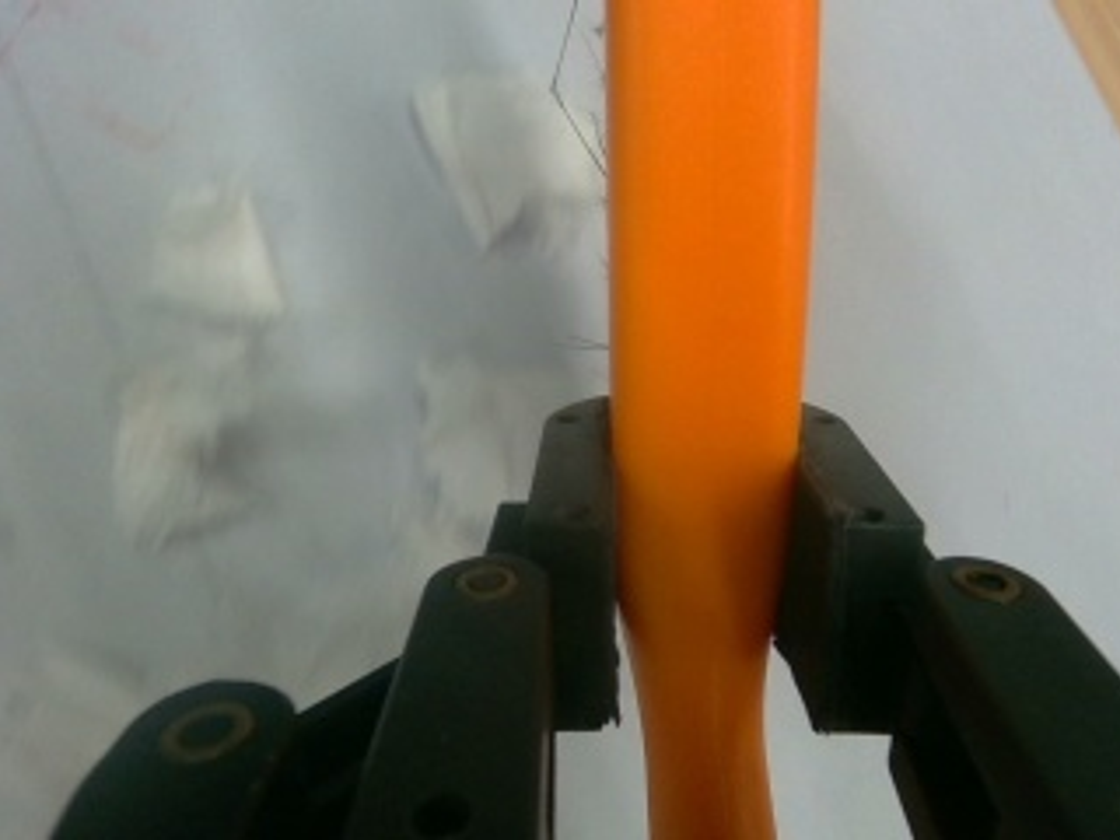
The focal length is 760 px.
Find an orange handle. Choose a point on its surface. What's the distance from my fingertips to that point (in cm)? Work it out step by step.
Where the fingertips would meet: pixel (681, 463), depth ~ 11.2 cm
Orange handle: pixel (712, 61), depth ~ 7.6 cm
Ahead = object depth - fingertip depth = 7.6 - 11.2 = -3.6 cm
Right of the fingertips ~ 0.0 cm
Down from the fingertips ~ -4.2 cm
Distance = sqrt(ahead**2 + right**2 + down**2) = sqrt((-3.6)**2 + 0.0**2 + (-4.2)**2) = 5.5 cm
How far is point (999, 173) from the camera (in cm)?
23.4
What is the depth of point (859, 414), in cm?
21.1
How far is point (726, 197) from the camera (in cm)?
7.9
